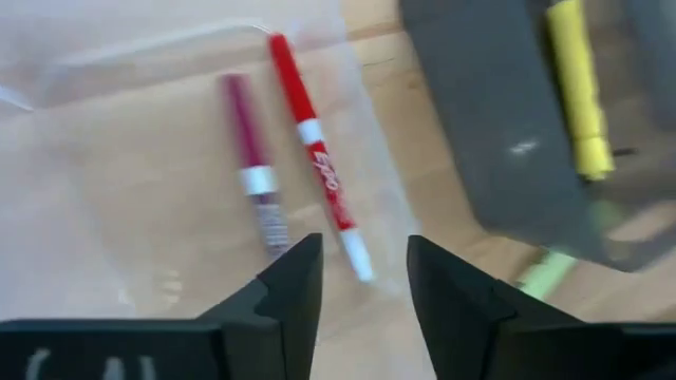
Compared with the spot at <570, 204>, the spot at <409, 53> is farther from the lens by 6 centimeters.
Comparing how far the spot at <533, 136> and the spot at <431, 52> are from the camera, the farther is the spot at <431, 52>.
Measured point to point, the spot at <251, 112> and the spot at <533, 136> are 14 centimeters apart.
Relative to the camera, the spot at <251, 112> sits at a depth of 18 centimeters.
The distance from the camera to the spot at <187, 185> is 17 centimeters.
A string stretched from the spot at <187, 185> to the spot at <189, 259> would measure 4 centimeters.
